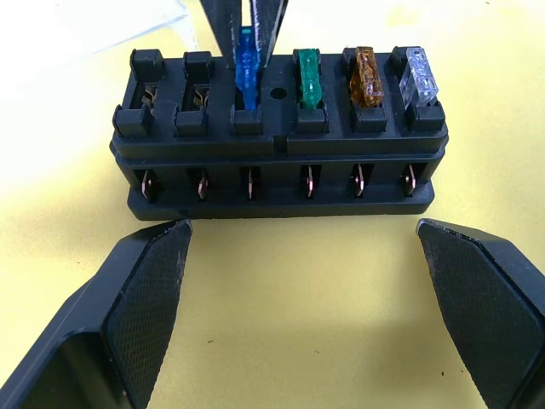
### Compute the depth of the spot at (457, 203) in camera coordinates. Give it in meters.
Roughly 0.109 m from the viewpoint.

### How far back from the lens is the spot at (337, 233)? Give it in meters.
0.106 m, roughly.

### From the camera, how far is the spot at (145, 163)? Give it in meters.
0.093 m.

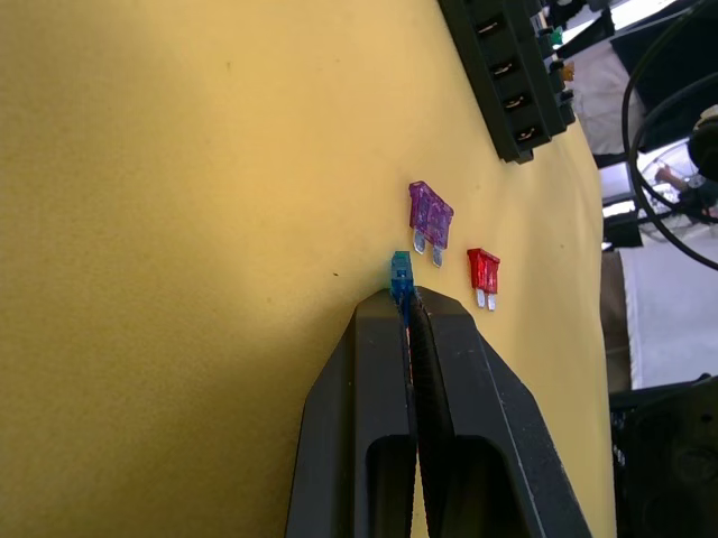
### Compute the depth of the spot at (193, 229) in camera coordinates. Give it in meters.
Roughly 0.068 m from the viewpoint.

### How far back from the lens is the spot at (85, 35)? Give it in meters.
0.062 m, roughly.

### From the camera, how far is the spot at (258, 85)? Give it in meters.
0.087 m.

